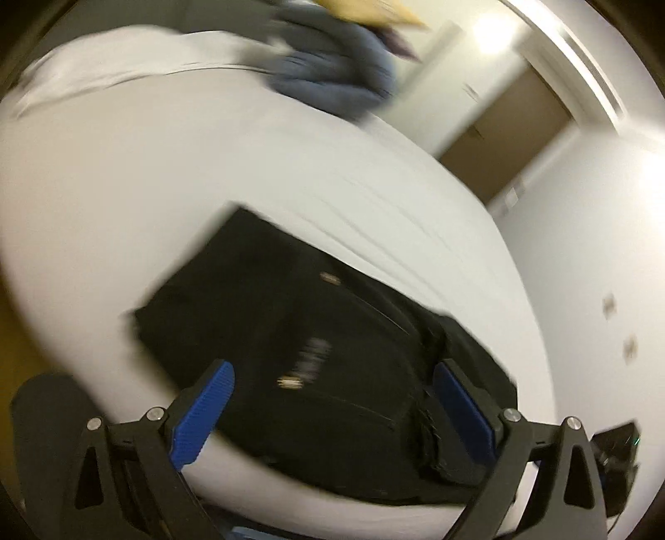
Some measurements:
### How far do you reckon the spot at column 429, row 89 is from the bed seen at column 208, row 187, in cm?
Around 305.3 centimetres

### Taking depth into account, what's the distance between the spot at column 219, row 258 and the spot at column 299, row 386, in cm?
Around 13.5 centimetres

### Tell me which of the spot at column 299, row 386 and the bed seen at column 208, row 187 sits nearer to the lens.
The spot at column 299, row 386

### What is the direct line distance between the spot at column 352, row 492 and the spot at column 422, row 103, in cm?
Around 328.8 centimetres

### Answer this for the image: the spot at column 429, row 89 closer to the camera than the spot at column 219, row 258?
No

